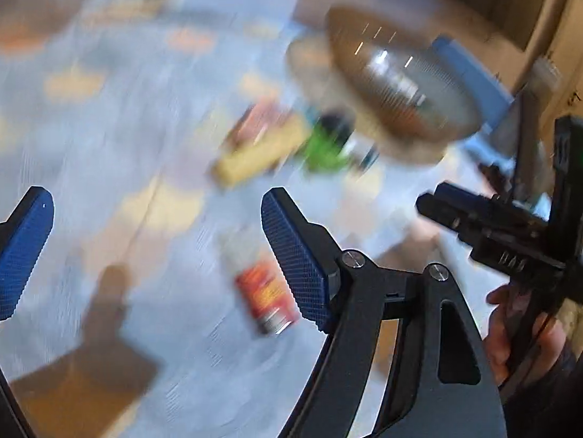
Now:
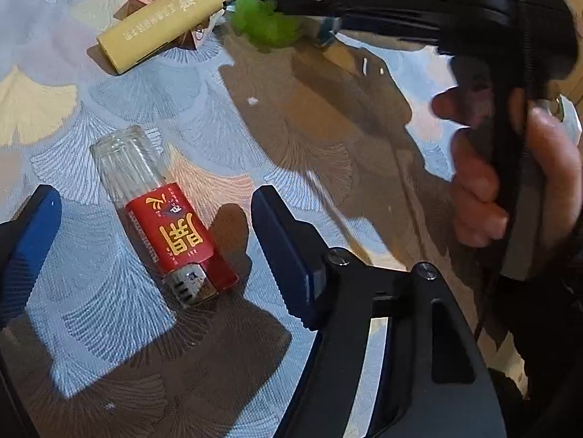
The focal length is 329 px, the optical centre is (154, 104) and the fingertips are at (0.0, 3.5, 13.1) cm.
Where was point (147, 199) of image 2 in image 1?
[250, 272]
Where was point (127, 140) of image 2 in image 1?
[238, 235]
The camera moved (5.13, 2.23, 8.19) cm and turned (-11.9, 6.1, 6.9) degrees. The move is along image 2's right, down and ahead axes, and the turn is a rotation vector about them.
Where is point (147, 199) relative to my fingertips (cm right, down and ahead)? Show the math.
In image 1: (250, 272)
Lens distortion: too large to triangulate
Depth: about 11.7 cm
Right of the camera = (x - centre x) * depth / focal length = (147 - 154) * 11.7 / 329 = -0.2 cm
Down from the camera = (y - centre y) * depth / focal length = (199 - 104) * 11.7 / 329 = 3.4 cm
From the fingertips = (right, down, depth) - fingertips = (-0.2, 3.4, 11.7) - (0.0, 3.5, 13.1) = (-0.2, -0.1, -1.4) cm
Between the fingers? yes
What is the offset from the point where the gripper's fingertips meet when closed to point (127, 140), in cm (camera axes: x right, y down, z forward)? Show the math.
In image 1: (238, 235)
Lens distortion: too large to triangulate
Depth: about 14.0 cm
Right of the camera = (x - centre x) * depth / focal length = (127 - 154) * 14.0 / 329 = -1.1 cm
Down from the camera = (y - centre y) * depth / focal length = (140 - 104) * 14.0 / 329 = 1.5 cm
From the fingertips = (right, down, depth) - fingertips = (-1.1, 1.5, 14.0) - (0.0, 3.5, 13.1) = (-1.1, -2.0, 0.9) cm
Between the fingers? maybe
